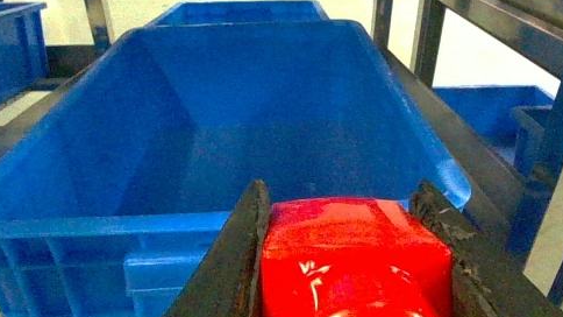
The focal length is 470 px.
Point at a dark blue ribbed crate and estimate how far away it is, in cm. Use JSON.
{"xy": [211, 119], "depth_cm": 71.7}
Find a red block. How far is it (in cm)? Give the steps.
Location: (356, 268)
Edges: (261, 280), (450, 280)
Span in pixels = 450 − 261 = 189 px
Physical span ≈ 3.1 cm
Distance = focal length × physical span / span in pixels = 470 × 3.1 / 189 = 7.7 cm
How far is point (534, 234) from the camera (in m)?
0.430
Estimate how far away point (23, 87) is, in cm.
101.2
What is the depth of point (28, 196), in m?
0.346
